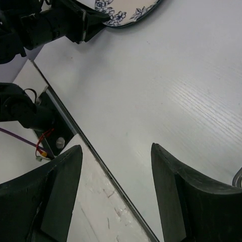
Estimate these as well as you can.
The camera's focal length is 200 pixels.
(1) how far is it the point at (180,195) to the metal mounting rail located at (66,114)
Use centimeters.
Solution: 45.7 centimetres
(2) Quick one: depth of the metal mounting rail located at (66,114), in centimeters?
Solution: 49.9 centimetres
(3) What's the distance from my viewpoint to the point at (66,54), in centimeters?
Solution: 56.9 centimetres
